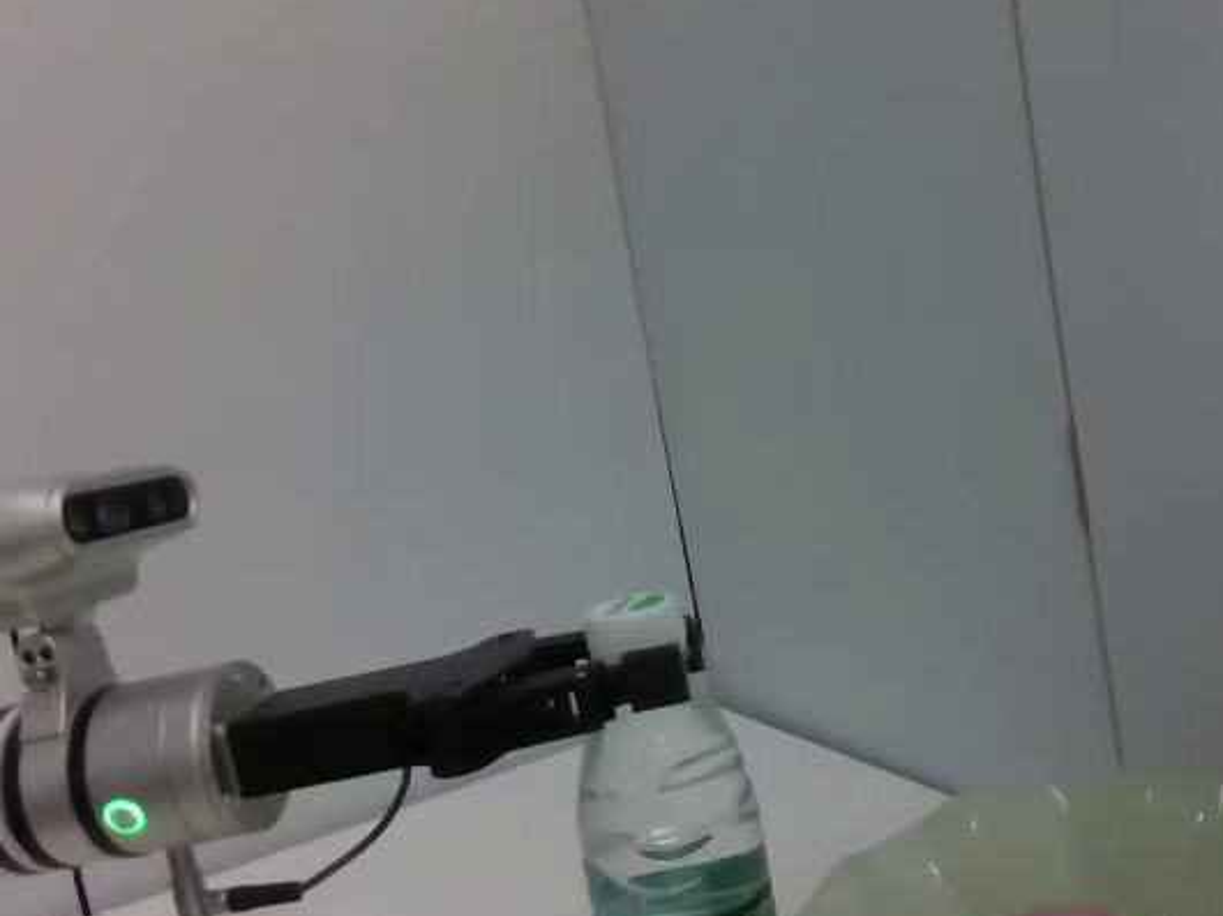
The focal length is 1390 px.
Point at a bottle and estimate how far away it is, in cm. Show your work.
Location: (672, 875)
Endpoints: (579, 810), (750, 784)
Size in the image = sqrt((750 - 579)^2 + (810 - 784)^2) = 173 px
True size: about 5.7 cm
Distance from the camera = focal length * true size / size in the image = 1390 * 5.7 / 173 = 45.8 cm
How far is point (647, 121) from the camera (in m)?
0.871
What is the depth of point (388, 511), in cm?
84.9
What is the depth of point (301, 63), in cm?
81.0
